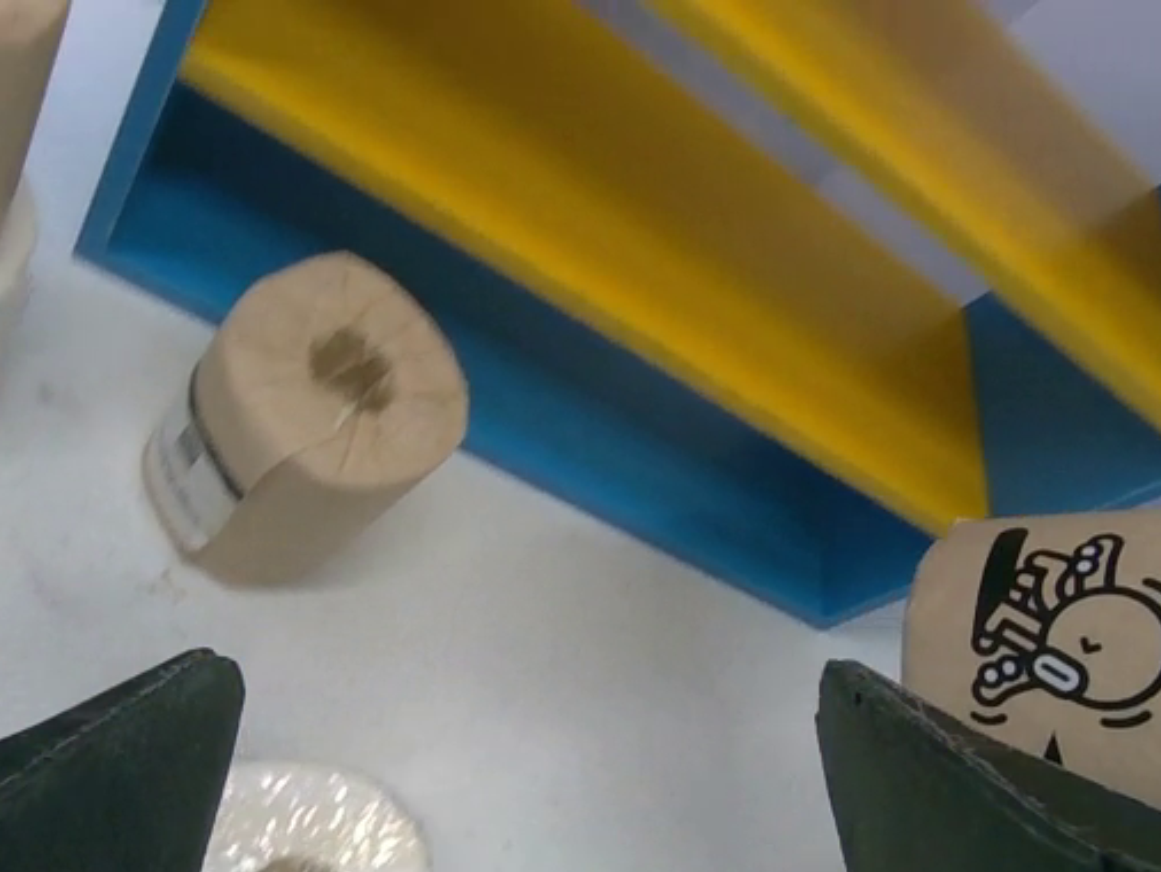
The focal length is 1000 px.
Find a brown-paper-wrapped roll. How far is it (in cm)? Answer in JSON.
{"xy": [315, 423], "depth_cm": 37.6}
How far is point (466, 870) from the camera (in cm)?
47.1
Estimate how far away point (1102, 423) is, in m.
0.556
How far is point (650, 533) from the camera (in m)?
0.616
